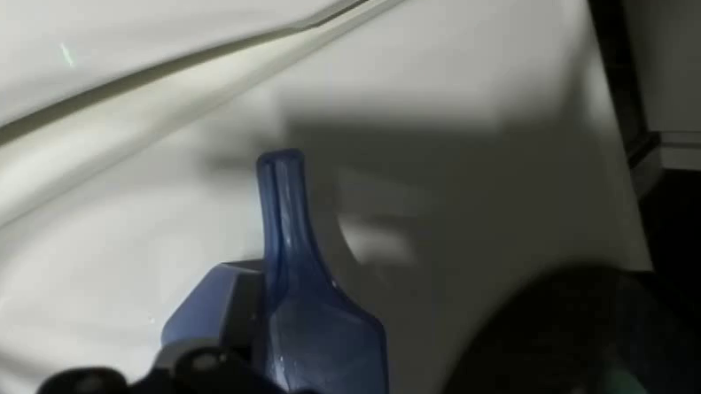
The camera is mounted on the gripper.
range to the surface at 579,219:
39.3 centimetres
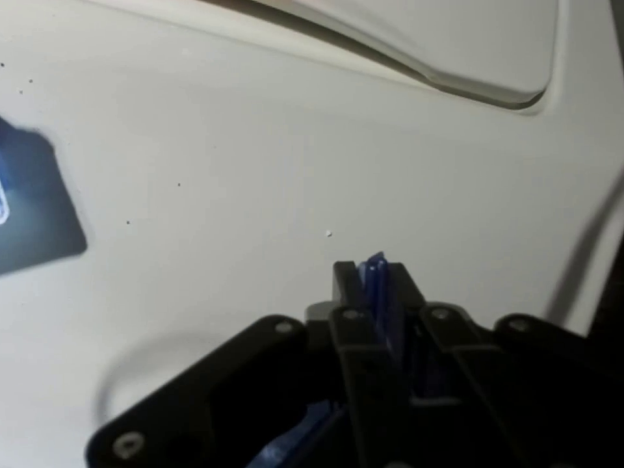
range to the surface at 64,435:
25.9 centimetres
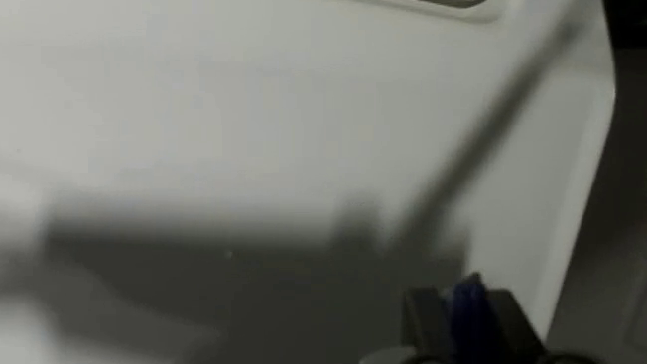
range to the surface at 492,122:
33.7 centimetres
